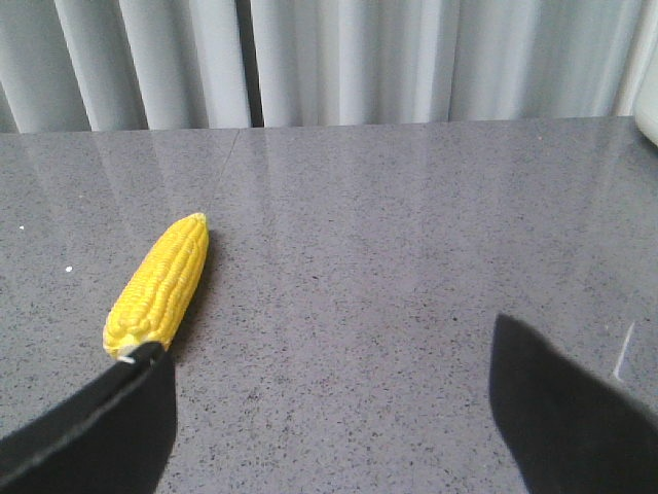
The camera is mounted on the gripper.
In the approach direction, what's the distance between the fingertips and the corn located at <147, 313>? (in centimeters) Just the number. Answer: 21.3
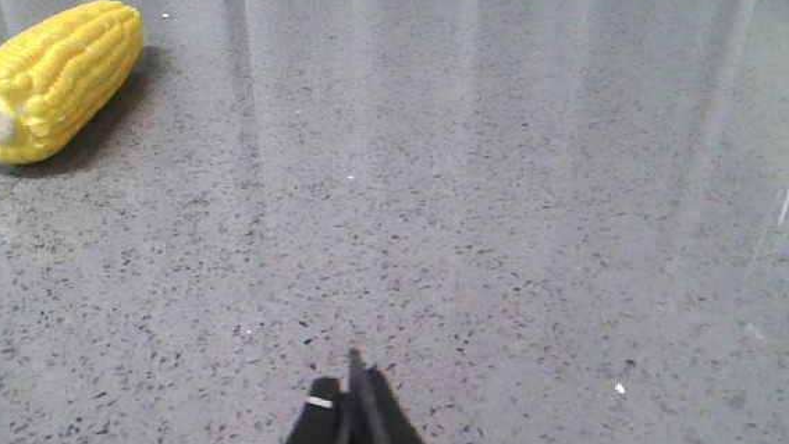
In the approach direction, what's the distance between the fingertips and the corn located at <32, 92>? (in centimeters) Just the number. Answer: 19.8
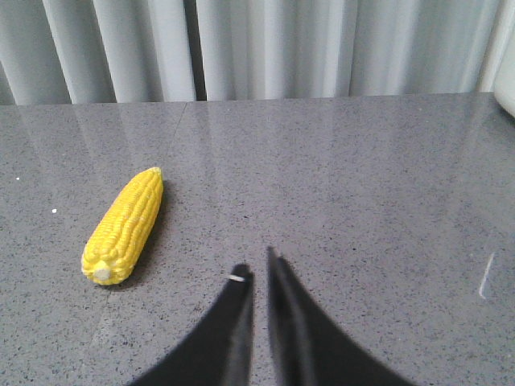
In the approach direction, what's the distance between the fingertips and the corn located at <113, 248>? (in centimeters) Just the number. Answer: 21.3
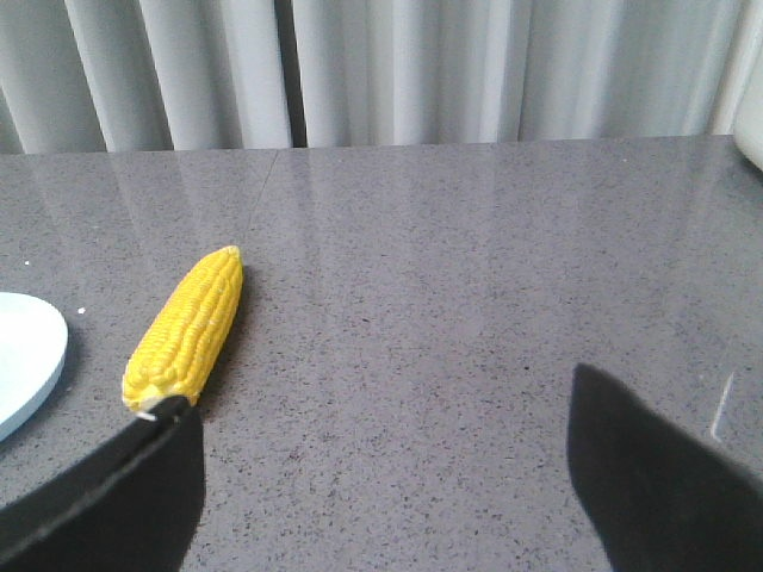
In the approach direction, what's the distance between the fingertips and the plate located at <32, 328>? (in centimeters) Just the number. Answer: 30.4
